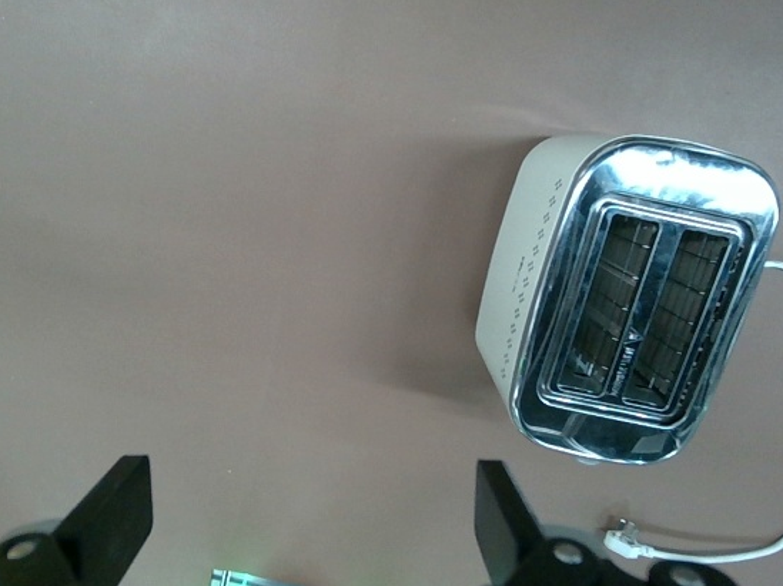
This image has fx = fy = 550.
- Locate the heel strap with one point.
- no heel strap in this image
